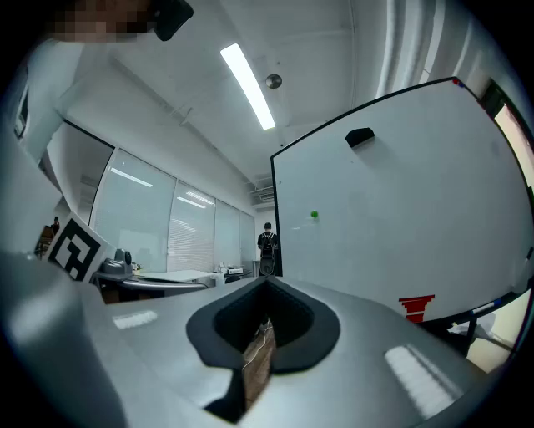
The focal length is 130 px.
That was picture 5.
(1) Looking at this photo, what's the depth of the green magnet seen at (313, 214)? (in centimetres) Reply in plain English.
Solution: Depth: 53 centimeters.
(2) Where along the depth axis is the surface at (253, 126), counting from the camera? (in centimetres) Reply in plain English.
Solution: Approximately 222 centimeters.
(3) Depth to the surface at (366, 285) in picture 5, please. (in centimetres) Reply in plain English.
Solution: About 34 centimeters.
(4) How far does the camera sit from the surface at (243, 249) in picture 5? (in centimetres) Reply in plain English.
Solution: The camera is 357 centimeters from the surface at (243, 249) in picture 5.
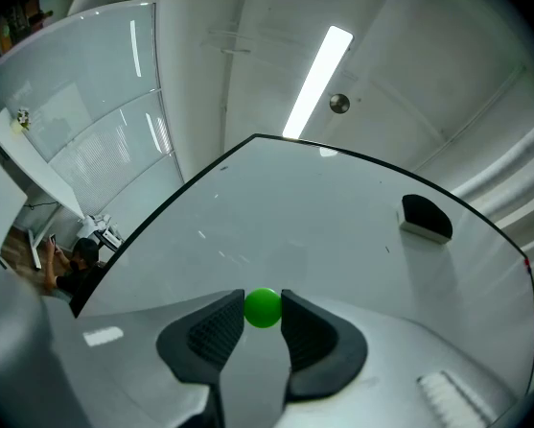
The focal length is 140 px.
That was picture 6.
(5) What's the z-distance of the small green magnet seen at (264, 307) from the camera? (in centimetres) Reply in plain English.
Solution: Depth: 10 centimeters.
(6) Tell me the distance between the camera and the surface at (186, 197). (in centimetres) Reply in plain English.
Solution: That's 30 centimeters.
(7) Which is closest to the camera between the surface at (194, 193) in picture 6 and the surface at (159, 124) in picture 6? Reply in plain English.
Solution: The surface at (194, 193) in picture 6 is in front.
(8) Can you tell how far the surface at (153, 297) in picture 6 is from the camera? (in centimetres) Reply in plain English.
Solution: Depth: 16 centimeters.
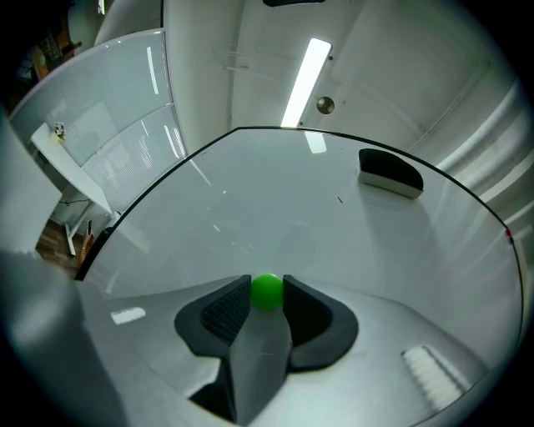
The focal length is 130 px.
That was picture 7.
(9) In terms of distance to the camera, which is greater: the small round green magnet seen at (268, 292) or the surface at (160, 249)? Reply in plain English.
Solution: I think the surface at (160, 249).
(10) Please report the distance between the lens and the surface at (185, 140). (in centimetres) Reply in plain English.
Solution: The surface at (185, 140) sits about 195 centimeters away.
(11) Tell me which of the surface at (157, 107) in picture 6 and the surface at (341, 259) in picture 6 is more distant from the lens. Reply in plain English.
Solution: The surface at (157, 107) in picture 6 is further.
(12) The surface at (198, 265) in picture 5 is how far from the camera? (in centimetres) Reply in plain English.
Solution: Maybe 220 centimeters.
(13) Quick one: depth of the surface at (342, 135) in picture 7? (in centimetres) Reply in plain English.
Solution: Around 30 centimeters.
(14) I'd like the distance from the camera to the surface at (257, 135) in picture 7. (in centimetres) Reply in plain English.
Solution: About 36 centimeters.
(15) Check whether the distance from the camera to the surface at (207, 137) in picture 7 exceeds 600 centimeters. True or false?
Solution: false
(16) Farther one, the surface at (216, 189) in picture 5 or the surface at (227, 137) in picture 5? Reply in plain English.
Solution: It would be the surface at (216, 189) in picture 5.
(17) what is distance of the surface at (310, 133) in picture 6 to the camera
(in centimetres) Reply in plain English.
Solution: Around 182 centimeters.
